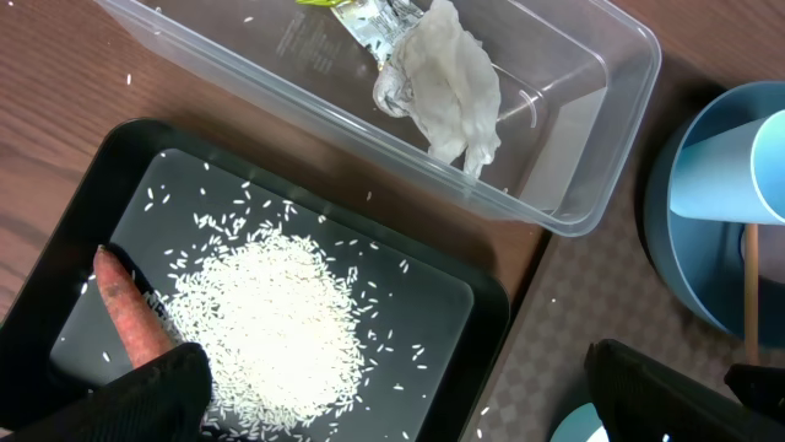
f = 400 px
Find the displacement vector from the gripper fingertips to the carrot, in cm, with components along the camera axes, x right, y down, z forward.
(-15.4, 3.6, 14.6)
